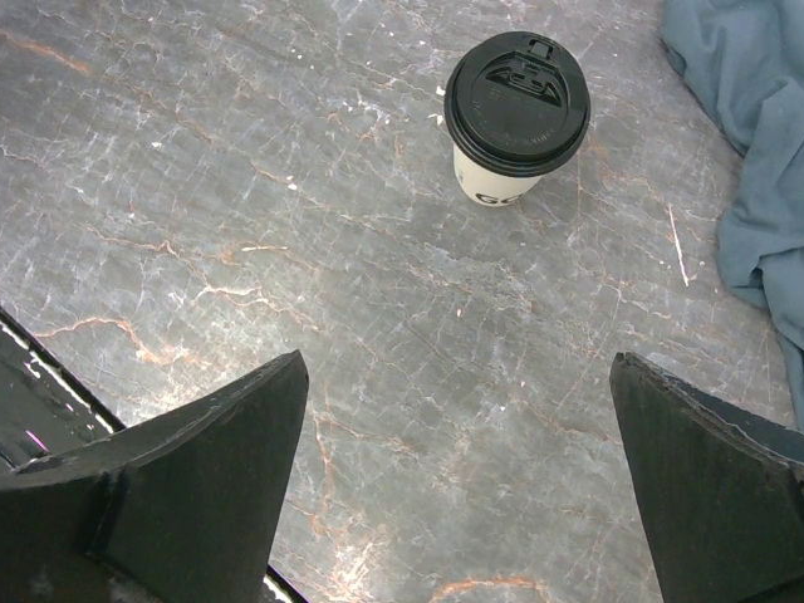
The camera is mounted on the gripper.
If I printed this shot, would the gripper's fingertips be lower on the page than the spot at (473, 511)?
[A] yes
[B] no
B
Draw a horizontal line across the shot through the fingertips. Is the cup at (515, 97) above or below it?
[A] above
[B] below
A
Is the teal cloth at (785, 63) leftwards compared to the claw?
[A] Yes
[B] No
B
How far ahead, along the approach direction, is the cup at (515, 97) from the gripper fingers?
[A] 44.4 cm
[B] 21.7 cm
B
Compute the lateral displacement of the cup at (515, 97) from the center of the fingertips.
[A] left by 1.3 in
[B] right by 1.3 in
B
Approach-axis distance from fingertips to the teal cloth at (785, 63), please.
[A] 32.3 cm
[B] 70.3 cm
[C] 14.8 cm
A
